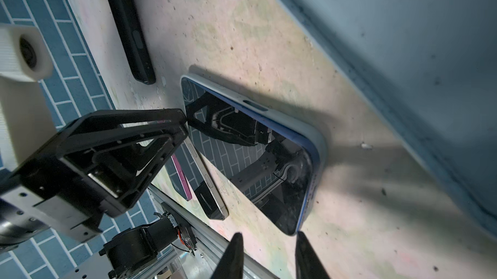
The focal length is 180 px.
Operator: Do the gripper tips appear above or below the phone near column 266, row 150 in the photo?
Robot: Below.
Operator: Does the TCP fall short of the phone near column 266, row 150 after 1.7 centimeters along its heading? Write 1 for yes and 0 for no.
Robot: 1
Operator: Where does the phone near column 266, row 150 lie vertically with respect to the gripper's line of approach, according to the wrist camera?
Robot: Up 3.3 centimeters.
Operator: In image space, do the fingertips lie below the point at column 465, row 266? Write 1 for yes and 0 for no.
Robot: 0.
